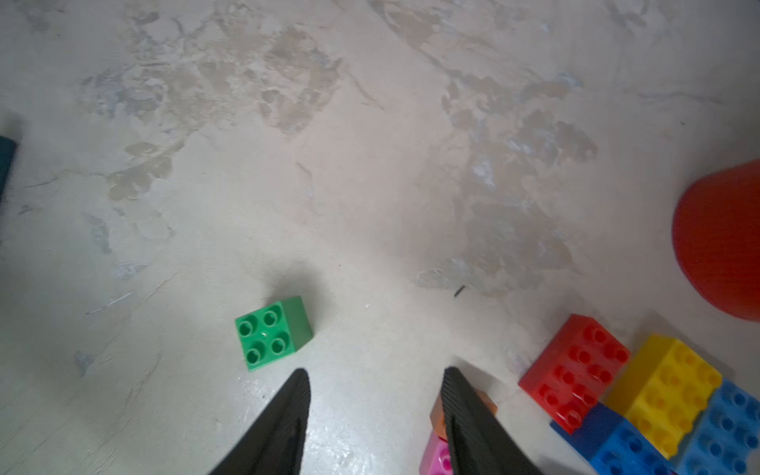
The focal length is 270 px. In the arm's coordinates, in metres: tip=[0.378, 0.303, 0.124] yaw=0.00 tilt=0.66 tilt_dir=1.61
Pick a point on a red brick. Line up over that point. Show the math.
Red brick: pixel (576, 369)
Spot straight below the gripper: (381, 337)
Gap right in the picture ≈ 0.127 m
Gap up in the picture ≈ -0.014 m
Picture right, in the arm's axes = (cos(yaw), sin(yaw)) = (cos(0.00), sin(0.00)) = (1.000, 0.000)
Picture up, in the arm's axes = (-sin(yaw), cos(yaw)) = (0.000, 1.000)
Move = gap right * picture right + gap up * picture up = 0.127 * (1.000, 0.000) + (-0.014) * (0.000, 1.000) = (0.127, -0.014) m
New position = tip + move = (0.378, 0.303) + (0.127, -0.014) = (0.505, 0.289) m
Distance to move = sqrt(0.127^2 + (-0.014)^2) = 0.128 m
Lined up before moving (within 0.02 m)? 0.128 >= 0.02, so no
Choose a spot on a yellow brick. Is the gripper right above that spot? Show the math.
Yellow brick: pixel (666, 391)
Spot straight below the gripper: (381, 337)
Gap right in the picture ≈ 0.181 m
Gap up in the picture ≈ -0.025 m
Picture right, in the arm's axes = (cos(yaw), sin(yaw)) = (cos(0.00), sin(0.00)) = (1.000, 0.000)
Picture up, in the arm's axes = (-sin(yaw), cos(yaw)) = (0.000, 1.000)
Move = gap right * picture right + gap up * picture up = 0.181 * (1.000, 0.000) + (-0.025) * (0.000, 1.000) = (0.181, -0.025) m
New position = tip + move = (0.378, 0.303) + (0.181, -0.025) = (0.559, 0.278) m
Distance to move = sqrt(0.181^2 + (-0.025)^2) = 0.183 m
Lined up (within 0.02 m)? 0.183 >= 0.02, so no
